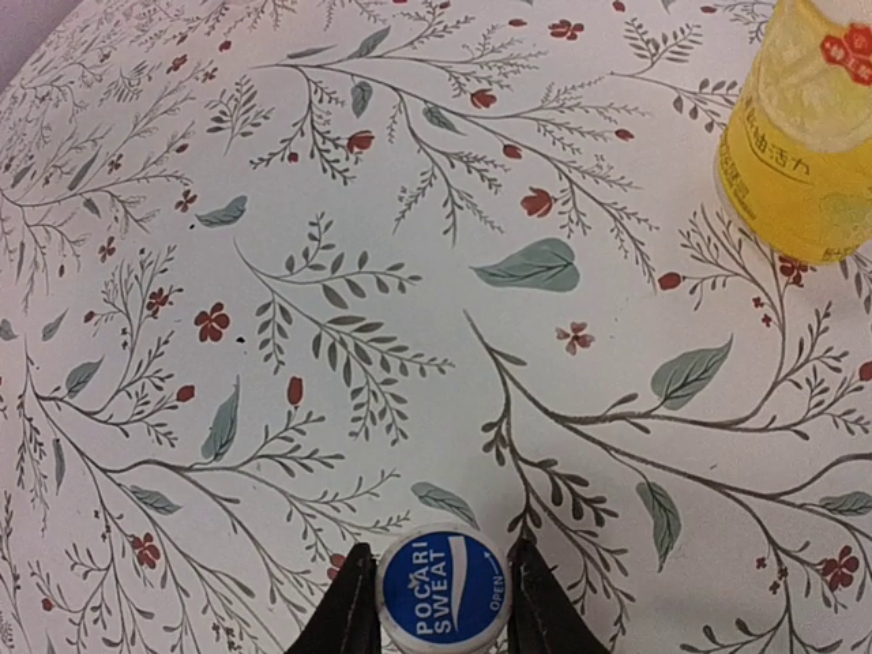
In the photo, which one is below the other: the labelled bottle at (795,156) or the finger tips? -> the finger tips
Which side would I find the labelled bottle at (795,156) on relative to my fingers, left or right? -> right
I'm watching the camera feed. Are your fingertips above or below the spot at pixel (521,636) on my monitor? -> above
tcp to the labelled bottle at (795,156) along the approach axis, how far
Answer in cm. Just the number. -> 4.5
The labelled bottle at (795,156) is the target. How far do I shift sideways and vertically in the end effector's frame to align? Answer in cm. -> right: 9.9 and up: 8.8
